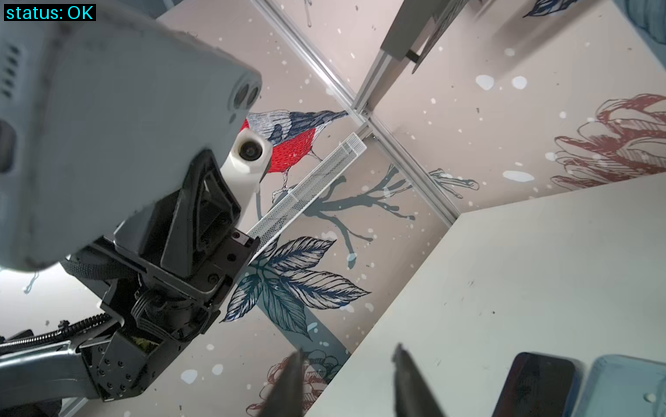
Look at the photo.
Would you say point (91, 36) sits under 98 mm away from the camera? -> Yes
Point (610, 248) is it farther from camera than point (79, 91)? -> Yes
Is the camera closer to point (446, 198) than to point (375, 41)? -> No
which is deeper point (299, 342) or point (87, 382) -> Point (299, 342)
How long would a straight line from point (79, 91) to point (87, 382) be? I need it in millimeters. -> 323 mm
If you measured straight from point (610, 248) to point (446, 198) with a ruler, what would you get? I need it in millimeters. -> 491 mm
